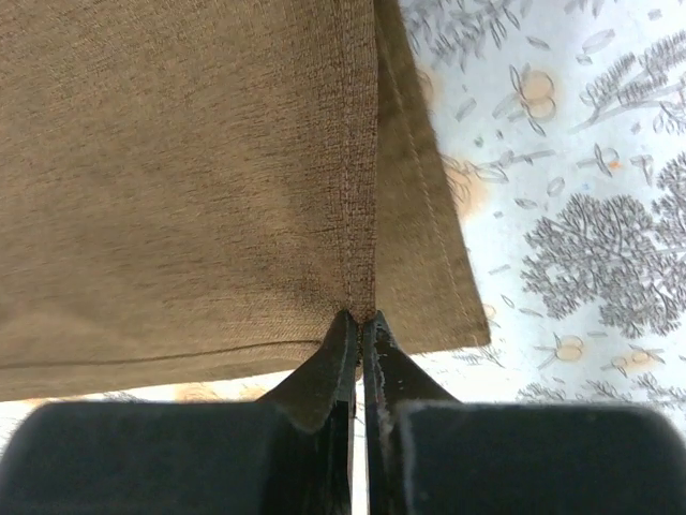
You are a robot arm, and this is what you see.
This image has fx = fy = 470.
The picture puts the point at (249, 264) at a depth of 215 mm.
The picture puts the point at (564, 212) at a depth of 175 mm.
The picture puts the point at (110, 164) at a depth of 207 mm.
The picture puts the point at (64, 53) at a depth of 186 mm.
